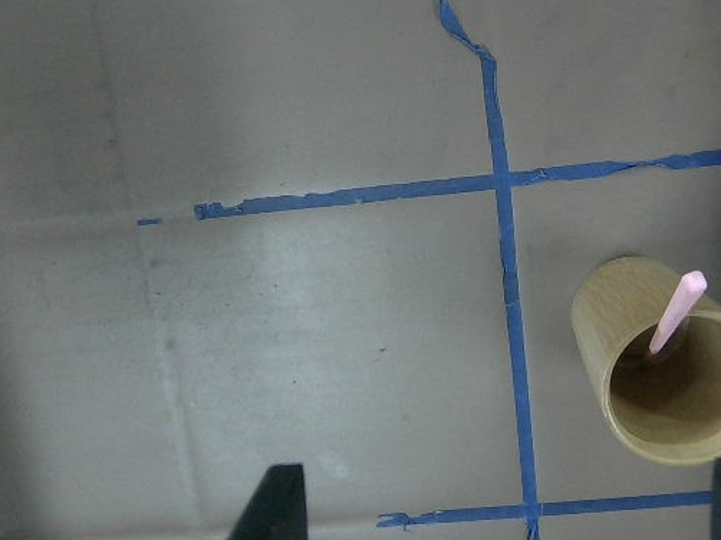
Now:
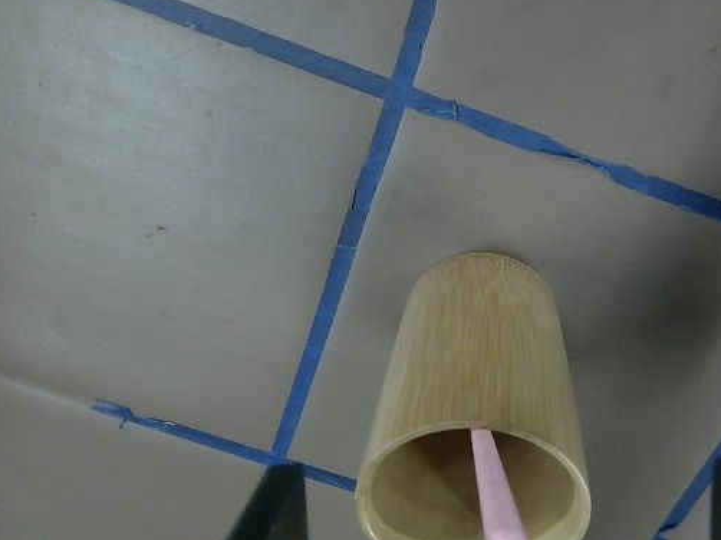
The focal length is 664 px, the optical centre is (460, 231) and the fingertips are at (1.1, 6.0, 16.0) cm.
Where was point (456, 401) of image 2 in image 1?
[637, 317]
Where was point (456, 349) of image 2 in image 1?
[621, 301]
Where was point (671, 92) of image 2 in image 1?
[676, 94]
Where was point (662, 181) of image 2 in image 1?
[704, 152]
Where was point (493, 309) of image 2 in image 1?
[634, 278]
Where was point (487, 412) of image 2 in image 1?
[661, 310]
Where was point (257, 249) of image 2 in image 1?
[452, 334]
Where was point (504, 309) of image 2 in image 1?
[641, 274]
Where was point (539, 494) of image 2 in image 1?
out of view
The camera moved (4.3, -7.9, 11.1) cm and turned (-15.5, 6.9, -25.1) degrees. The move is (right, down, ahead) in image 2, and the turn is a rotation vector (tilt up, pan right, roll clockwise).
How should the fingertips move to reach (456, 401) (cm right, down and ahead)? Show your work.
In image 1: (637, 317)
Lens distortion: small
Corrected for the turn = (637, 317) rotated by (15.5, -6.9, 25.1) degrees = (541, 190)
Parallax in y = 190 - 401 = -211 px
Pixels from centre = 190 - 231 = -41 px
Depth = (focal length * move down - pixels from centre * move ahead) / parallax = (664 * (-7.9) - (-41) * 11.1) / (-211) = (-5245.6 - (-455.1)) / (-211) = -4790.5 / (-211) = 22.7 cm
Right of the camera = (x - centre x) * depth / focal length = (456 - 460) * 22.7 / 664 = -0.1 cm
Down from the camera = (y - centre y) * depth / focal length = (401 - 231) * 22.7 / 664 = 5.8 cm
Offset = (right, down, depth) - fingertips = (-0.1, 5.8, 22.7) - (1.1, 6.0, 16.0) = (-1.2, -0.2, 6.7) cm
Would the fingertips close on that exact spot? no
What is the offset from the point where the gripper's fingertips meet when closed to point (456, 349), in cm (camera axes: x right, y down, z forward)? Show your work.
In image 1: (621, 301)
Lens distortion: small
Corrected for the turn = (621, 301) rotated by (15.5, -6.9, 25.1) degrees = (535, 170)
Parallax in y = 170 - 349 = -179 px
Pixels from centre = 170 - 231 = -61 px
Depth = (focal length * move down - pixels from centre * move ahead) / parallax = (664 * (-7.9) - (-61) * 11.1) / (-179) = (-5245.6 - (-677.1)) / (-179) = -4568.5 / (-179) = 25.5 cm
Right of the camera = (x - centre x) * depth / focal length = (456 - 460) * 25.5 / 664 = -0.2 cm
Down from the camera = (y - centre y) * depth / focal length = (349 - 231) * 25.5 / 664 = 4.5 cm
Offset = (right, down, depth) - fingertips = (-0.2, 4.5, 25.5) - (1.1, 6.0, 16.0) = (-1.3, -1.5, 9.5) cm
Would the fingertips close on that exact spot? no
